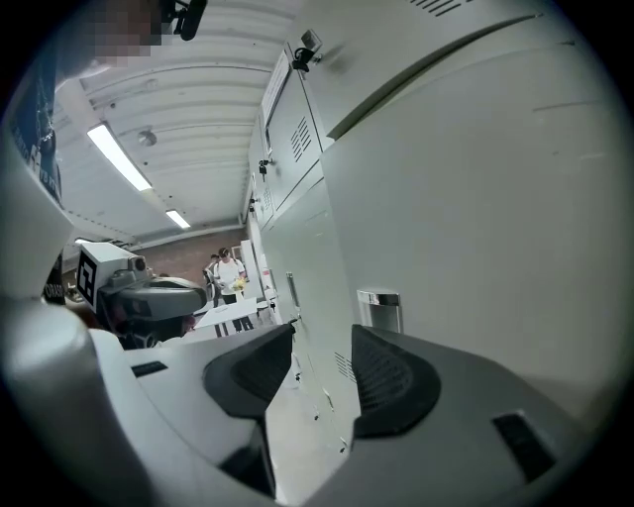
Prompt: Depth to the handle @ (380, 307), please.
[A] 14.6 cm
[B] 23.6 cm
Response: A

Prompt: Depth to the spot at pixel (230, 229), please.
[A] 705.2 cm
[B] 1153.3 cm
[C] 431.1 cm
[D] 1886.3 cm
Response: C

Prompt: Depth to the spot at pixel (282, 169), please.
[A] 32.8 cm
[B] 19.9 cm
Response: A

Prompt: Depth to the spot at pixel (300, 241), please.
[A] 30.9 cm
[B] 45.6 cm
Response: A

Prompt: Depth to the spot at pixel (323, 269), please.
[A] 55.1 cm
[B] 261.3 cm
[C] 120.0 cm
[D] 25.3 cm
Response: D

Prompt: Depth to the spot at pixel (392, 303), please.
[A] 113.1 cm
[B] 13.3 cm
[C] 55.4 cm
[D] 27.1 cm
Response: B

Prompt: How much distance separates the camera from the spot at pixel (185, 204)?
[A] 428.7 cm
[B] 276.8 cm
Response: B

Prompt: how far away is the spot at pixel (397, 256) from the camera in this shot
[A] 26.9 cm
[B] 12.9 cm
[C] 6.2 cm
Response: B

